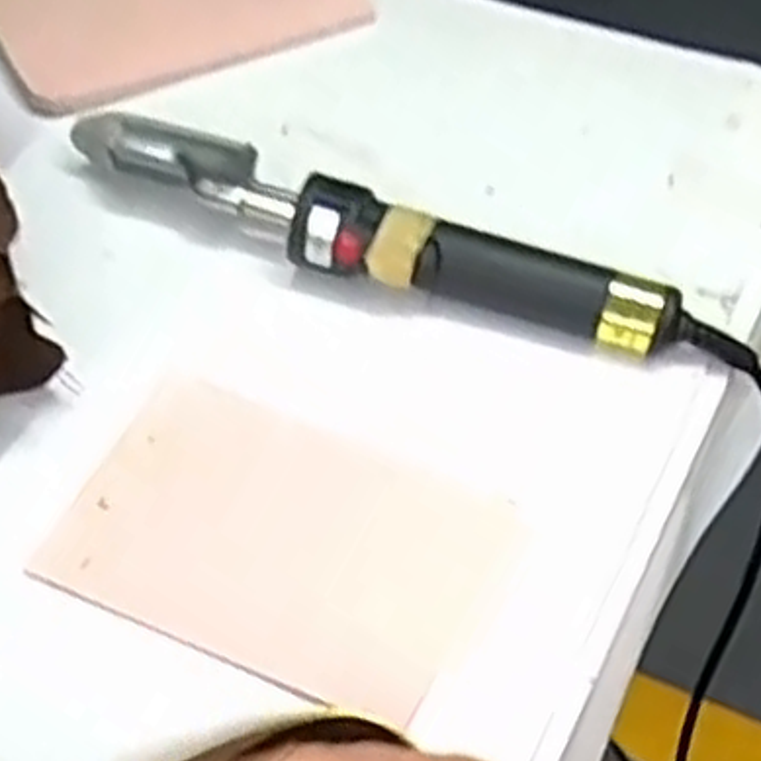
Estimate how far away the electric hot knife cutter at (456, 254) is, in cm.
51.7
